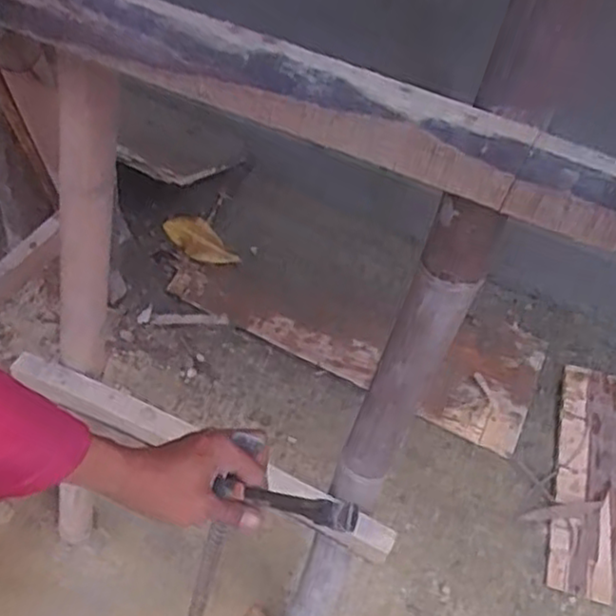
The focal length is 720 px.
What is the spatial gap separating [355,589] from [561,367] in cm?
63.1

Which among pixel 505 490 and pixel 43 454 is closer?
pixel 43 454

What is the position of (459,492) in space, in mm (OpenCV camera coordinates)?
(289, 353, 1394)

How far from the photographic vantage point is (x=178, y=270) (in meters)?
1.564

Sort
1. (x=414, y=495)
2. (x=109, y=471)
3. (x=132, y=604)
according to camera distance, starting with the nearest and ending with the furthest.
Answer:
1. (x=109, y=471)
2. (x=132, y=604)
3. (x=414, y=495)

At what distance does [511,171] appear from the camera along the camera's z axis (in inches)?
21.04

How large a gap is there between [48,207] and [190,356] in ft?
1.381

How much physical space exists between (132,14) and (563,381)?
1206 mm

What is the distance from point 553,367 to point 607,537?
1.159 feet

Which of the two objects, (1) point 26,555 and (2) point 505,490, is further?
(2) point 505,490

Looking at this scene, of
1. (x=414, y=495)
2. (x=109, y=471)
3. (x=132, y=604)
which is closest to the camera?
(x=109, y=471)

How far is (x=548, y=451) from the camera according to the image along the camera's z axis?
4.705 feet

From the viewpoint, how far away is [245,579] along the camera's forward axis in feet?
4.138

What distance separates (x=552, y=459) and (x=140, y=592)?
0.813 m

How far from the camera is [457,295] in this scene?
0.658m

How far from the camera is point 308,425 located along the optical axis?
55.99 inches

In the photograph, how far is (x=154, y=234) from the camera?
1.597 m

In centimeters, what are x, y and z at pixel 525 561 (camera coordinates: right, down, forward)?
(39.4, 46.0, 133.1)

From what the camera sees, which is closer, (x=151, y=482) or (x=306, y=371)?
(x=151, y=482)

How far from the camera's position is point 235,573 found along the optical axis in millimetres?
1272

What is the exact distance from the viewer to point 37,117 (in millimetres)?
1007

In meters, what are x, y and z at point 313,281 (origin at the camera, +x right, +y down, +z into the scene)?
(0.011, -0.059, 1.640)

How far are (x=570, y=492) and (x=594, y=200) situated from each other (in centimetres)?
100.9
